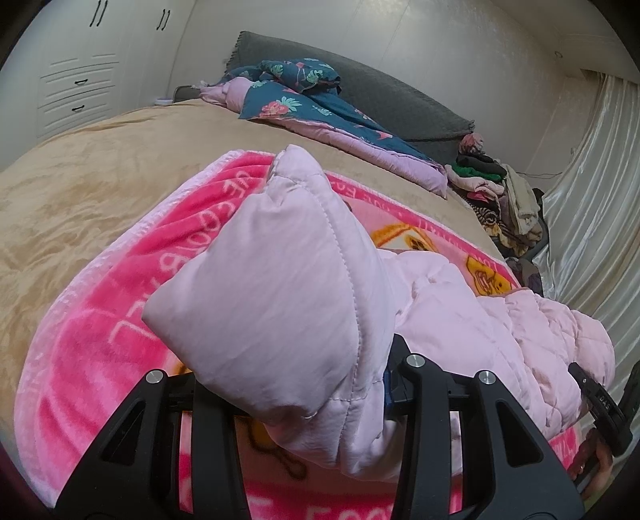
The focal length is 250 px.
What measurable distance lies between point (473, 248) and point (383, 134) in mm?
842

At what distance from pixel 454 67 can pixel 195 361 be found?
2.58m

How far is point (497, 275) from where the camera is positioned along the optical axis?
62.4cm

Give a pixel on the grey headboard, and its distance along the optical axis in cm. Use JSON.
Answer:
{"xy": [392, 100], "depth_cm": 164.4}

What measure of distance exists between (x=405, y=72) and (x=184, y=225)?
2.23m

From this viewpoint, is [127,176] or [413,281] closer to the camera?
[413,281]

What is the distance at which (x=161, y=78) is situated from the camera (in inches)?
62.21

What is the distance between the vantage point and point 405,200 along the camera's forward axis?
905 mm

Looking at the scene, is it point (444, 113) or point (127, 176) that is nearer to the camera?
point (127, 176)

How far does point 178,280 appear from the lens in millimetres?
61

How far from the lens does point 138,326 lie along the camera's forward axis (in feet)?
0.62

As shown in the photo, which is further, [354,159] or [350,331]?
[354,159]

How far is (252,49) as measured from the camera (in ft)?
4.70

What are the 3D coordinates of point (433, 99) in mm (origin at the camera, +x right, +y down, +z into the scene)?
(1020, -1399, 1709)

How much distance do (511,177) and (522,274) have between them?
0.77 metres

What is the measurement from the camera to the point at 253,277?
0.06 m

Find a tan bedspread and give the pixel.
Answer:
(80, 192)

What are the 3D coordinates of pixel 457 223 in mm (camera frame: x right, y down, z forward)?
(618, -144, 976)

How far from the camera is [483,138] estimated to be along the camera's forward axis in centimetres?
180.5
